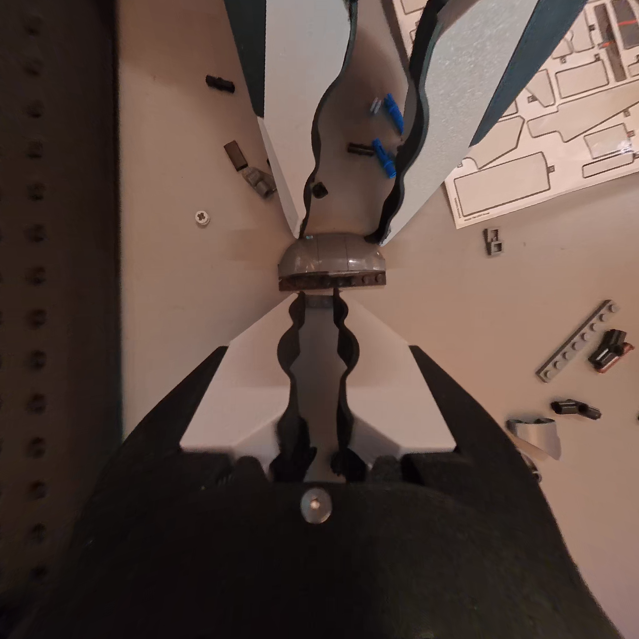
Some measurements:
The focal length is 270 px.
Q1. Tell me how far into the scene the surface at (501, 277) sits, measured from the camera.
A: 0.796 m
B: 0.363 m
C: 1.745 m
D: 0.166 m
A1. D

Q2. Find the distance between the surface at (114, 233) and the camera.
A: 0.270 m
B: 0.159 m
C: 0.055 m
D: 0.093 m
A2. B

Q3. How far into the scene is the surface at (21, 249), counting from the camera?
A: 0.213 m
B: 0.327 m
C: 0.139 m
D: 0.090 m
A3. C

